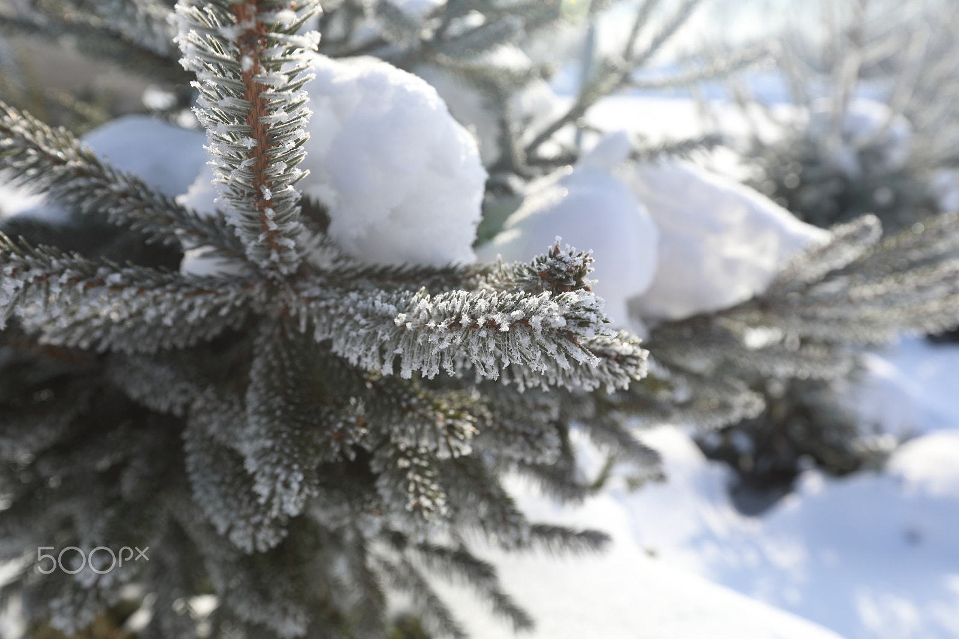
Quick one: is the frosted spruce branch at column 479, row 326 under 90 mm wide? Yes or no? Yes.
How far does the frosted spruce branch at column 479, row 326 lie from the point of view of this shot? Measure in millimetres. 260 mm.
